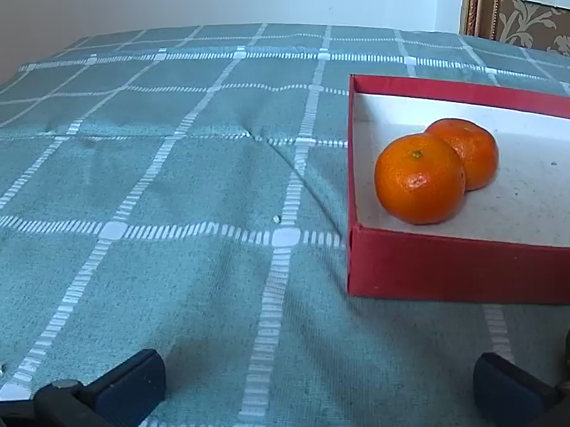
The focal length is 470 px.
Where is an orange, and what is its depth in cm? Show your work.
Position in the image: (418, 173)
Opposite edges: (419, 133), (419, 224)
Size in the image = 224 - 133 = 91 px
True size: about 4.3 cm
Distance from the camera = focal length * true size / size in the image = 470 * 4.3 / 91 = 22.2 cm
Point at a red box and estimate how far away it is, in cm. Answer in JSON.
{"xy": [512, 247], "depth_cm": 16.3}
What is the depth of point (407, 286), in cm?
18.1
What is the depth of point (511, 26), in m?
0.786
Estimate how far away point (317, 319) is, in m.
0.177
